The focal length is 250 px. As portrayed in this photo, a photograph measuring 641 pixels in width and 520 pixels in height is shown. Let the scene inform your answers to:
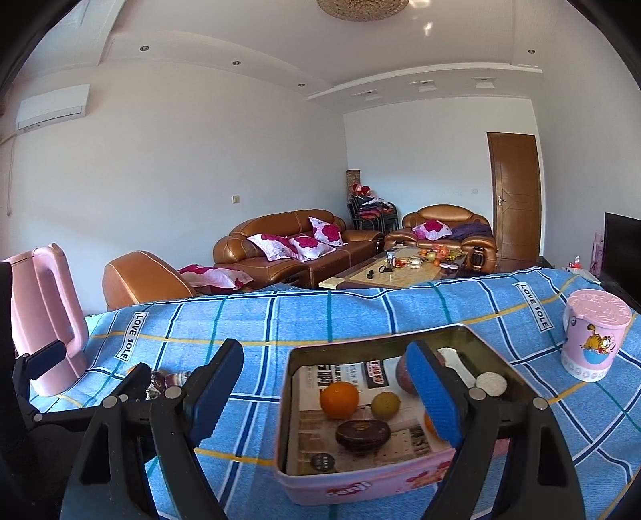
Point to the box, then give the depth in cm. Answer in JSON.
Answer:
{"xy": [361, 480], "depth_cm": 10.7}

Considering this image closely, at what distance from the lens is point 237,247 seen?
2.342 metres

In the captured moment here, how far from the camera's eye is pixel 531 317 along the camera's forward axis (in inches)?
10.14

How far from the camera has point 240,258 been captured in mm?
2302

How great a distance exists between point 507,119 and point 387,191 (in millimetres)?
2712

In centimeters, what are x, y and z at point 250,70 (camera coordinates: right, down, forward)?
(-94.1, -266.2, 226.3)

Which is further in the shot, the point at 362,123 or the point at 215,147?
the point at 362,123

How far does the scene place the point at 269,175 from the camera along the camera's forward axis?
2968 mm

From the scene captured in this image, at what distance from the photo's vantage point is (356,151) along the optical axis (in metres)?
4.274

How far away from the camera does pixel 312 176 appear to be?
11.951 feet

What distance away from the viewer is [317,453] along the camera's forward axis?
164 mm

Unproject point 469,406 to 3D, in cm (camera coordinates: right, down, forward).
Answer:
(5.3, 4.7, 6.8)

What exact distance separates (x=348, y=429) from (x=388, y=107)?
194.45 inches

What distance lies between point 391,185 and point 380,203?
1.761 feet

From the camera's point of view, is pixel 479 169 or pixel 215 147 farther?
pixel 479 169

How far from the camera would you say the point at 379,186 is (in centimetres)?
422.0

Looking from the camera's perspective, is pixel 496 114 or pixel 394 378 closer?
pixel 394 378

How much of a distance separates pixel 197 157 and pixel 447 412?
2.794 metres
